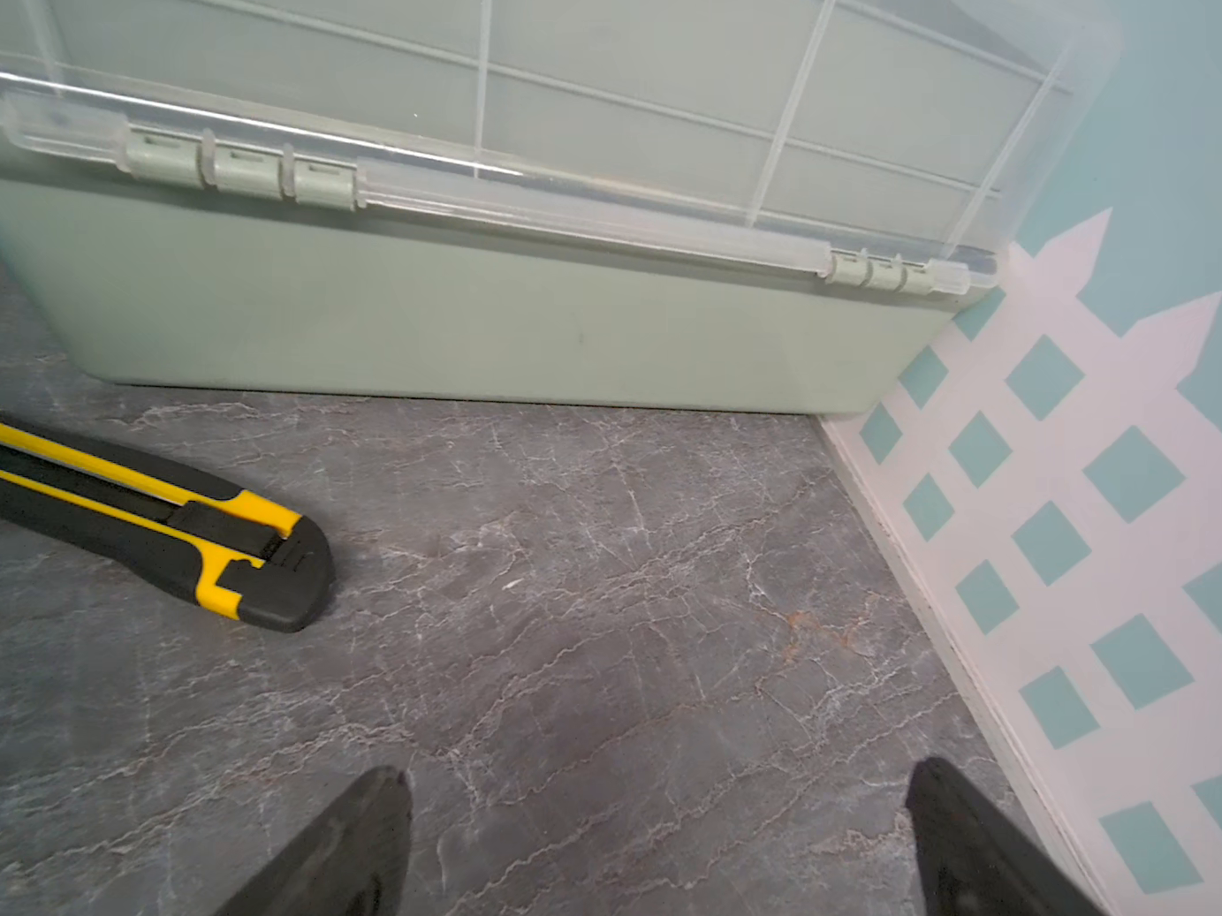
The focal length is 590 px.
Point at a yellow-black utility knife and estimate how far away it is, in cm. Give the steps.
Position in the image: (217, 545)
Edges: (78, 546), (120, 446)
Size in pixels = √((120 - 78)² + (546 - 446)²) = 108 px
True size ≈ 3.5 cm
Depth = focal length × true size / size in pixels = 590 × 3.5 / 108 = 19.1 cm
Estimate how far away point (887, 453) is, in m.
0.39
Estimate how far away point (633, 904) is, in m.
0.18
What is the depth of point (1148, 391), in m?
0.26
